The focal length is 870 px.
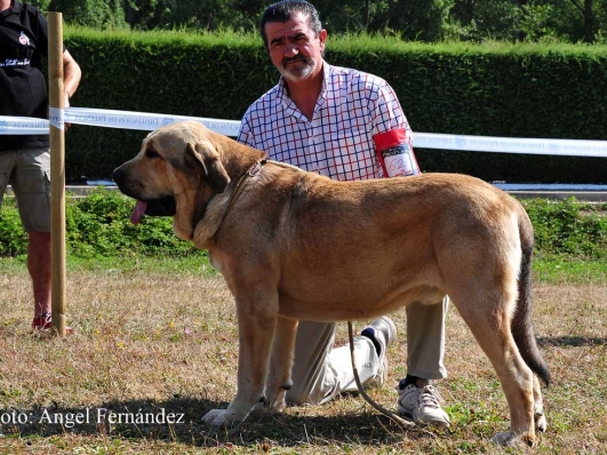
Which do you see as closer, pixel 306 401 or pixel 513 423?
pixel 513 423

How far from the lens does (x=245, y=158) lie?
186 inches

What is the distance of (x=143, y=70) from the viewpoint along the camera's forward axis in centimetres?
1590

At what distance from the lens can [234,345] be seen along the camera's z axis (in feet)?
21.2

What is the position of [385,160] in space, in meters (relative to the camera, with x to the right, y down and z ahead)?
(0.50, -0.40, 5.22)

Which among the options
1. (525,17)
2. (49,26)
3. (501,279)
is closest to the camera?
(501,279)

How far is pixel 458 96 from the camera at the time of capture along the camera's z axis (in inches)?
665

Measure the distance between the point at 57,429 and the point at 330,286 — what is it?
160 centimetres

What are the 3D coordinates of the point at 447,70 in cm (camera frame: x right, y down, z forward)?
(281, -306, 1692)

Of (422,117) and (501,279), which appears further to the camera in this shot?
(422,117)

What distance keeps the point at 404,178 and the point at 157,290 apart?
4.72 m

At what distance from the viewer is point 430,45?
56.9 ft

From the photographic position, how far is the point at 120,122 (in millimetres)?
7417

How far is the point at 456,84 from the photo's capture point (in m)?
16.9

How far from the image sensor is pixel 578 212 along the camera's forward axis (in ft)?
42.8

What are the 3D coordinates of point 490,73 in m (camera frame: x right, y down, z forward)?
(3.69, -3.03, 17.08)

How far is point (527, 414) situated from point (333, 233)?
51.5 inches

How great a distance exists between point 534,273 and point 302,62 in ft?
19.7

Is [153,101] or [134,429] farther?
[153,101]

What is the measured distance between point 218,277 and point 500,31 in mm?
29366

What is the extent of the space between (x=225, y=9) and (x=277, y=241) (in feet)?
111

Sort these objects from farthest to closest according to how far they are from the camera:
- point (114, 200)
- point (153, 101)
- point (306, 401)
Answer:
point (153, 101), point (114, 200), point (306, 401)

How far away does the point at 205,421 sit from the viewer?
4714mm
